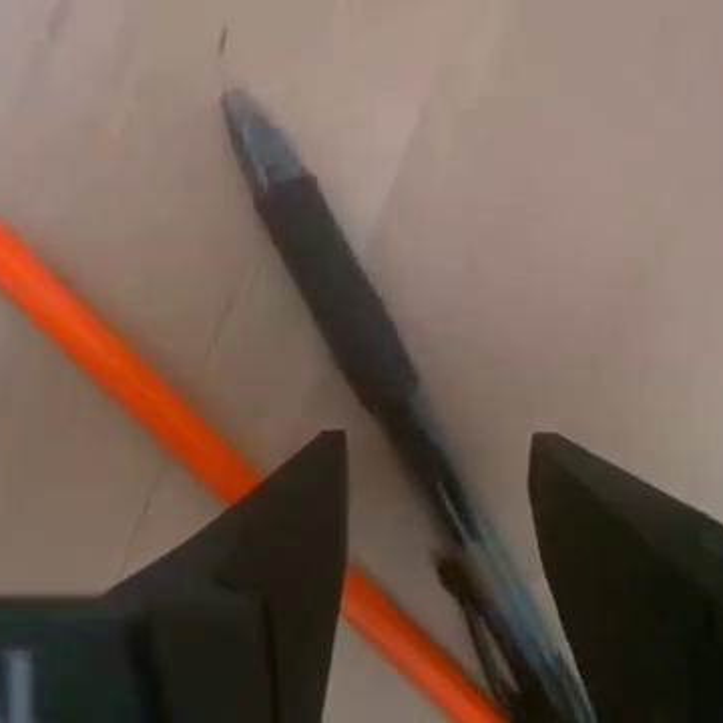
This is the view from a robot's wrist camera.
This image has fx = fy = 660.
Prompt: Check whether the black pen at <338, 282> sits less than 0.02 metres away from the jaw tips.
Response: No

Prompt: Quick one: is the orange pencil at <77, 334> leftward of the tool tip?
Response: Yes

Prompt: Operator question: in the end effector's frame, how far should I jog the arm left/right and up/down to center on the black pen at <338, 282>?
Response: 0.015 metres to the left, then 0.029 metres up

